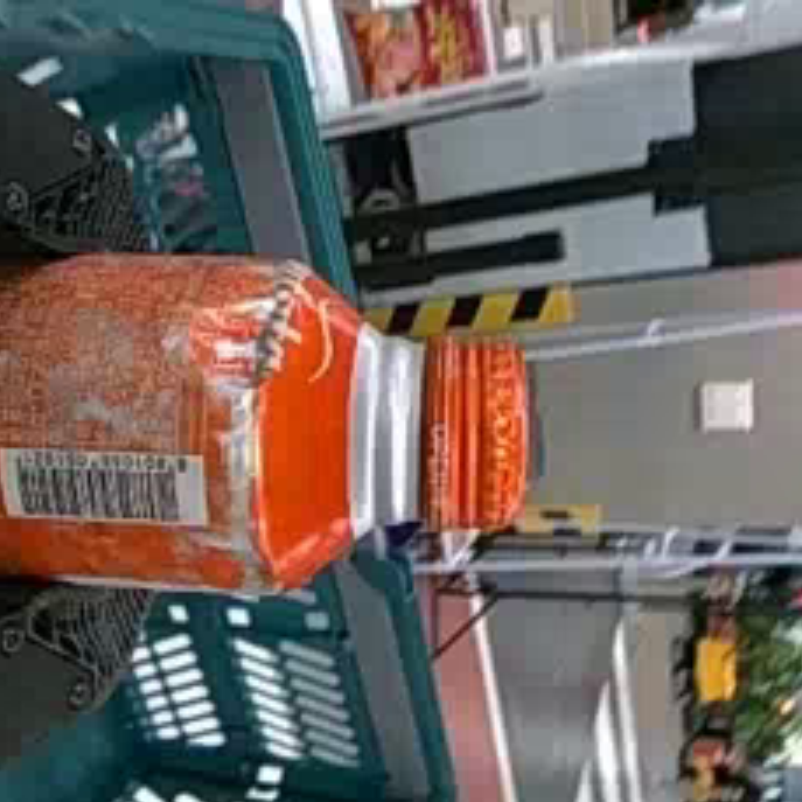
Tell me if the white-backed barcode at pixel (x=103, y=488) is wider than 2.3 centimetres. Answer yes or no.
No

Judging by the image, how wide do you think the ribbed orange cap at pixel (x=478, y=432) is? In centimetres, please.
2.1

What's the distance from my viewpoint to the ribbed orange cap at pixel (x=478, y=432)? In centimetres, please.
14.3

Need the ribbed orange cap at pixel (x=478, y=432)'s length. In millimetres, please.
38

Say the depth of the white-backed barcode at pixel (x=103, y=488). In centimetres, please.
12.4

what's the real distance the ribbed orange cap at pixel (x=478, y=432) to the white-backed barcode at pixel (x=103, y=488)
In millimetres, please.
66

